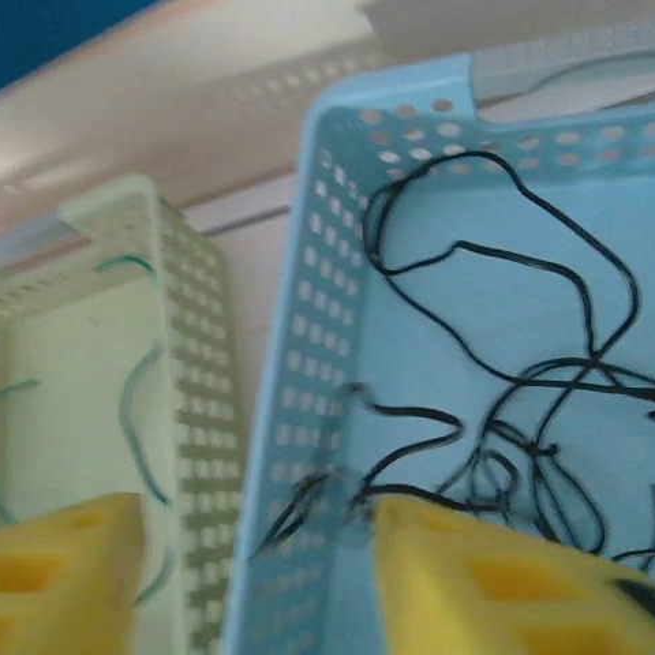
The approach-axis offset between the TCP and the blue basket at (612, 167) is 6.6 inches.
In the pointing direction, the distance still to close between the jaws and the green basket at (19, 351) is 10.8 inches.
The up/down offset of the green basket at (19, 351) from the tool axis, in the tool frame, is 4.8 inches down.
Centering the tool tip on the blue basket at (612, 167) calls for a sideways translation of 6.0 inches to the right.
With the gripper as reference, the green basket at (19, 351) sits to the left.
